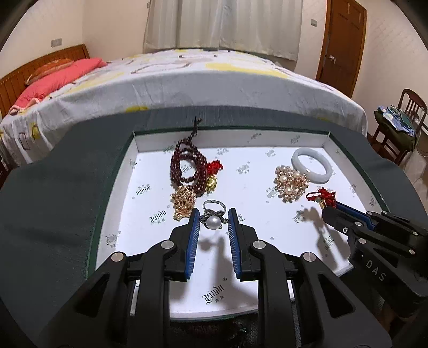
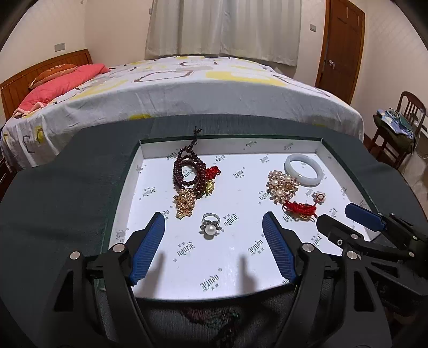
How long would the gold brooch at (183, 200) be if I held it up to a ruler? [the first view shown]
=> 3.3 cm.
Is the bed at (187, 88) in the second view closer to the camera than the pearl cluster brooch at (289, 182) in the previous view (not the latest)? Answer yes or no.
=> No.
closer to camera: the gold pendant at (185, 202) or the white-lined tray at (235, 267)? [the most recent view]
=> The white-lined tray.
